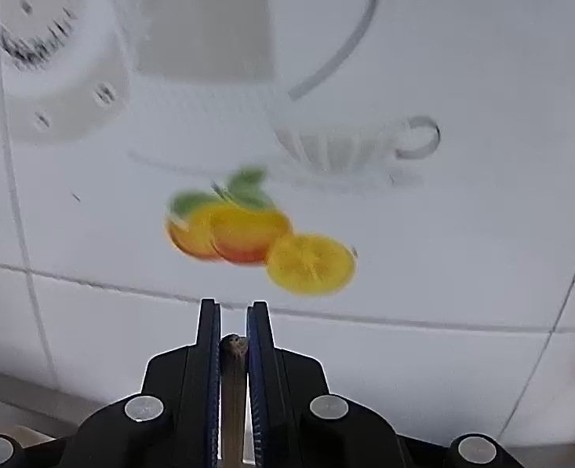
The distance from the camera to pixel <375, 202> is 0.235 m.
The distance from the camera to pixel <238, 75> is 0.211 m.
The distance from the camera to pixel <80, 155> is 0.237 m.
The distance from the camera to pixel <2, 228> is 0.265 m.
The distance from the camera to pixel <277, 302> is 0.267 m.
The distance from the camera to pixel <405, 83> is 0.206 m.
